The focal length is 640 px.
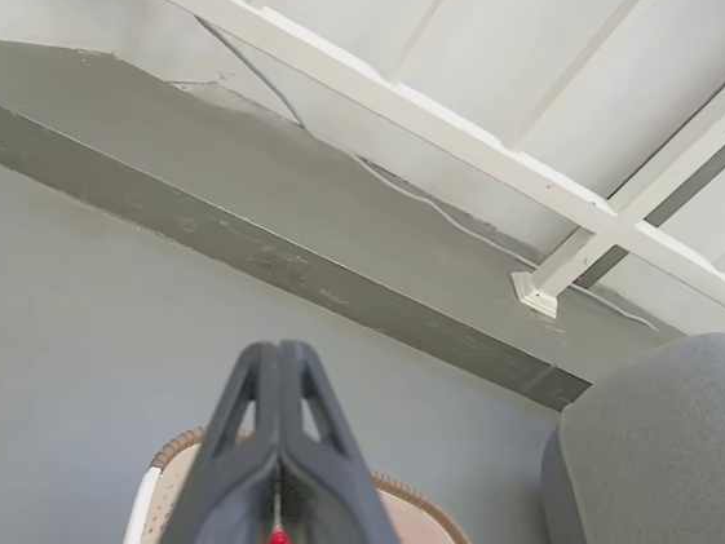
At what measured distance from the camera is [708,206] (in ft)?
3.886

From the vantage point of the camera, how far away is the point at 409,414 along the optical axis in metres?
0.808

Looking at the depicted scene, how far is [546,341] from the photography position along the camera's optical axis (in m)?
0.991

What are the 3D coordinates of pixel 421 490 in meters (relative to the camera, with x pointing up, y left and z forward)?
(-0.252, -0.069, 0.728)

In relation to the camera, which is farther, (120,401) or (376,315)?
(376,315)

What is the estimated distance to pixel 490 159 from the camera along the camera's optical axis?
888 millimetres

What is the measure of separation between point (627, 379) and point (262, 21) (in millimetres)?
581

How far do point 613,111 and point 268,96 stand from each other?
55.7 centimetres

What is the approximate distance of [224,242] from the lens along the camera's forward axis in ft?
2.602

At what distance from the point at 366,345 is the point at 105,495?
0.429 metres

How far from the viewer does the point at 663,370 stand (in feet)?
2.291

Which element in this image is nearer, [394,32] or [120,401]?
[120,401]

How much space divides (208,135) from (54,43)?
9.43 inches

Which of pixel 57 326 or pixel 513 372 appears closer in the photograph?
pixel 57 326

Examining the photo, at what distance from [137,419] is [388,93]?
506 millimetres

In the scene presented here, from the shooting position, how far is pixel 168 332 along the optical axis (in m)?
0.679

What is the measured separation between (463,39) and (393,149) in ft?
0.647

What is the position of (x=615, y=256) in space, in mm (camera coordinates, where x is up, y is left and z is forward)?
(25, -448, 1220)

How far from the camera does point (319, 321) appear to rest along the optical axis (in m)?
0.842

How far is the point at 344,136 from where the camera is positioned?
1.090 metres

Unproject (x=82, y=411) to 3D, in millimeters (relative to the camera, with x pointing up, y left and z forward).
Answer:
(-130, 261, 549)
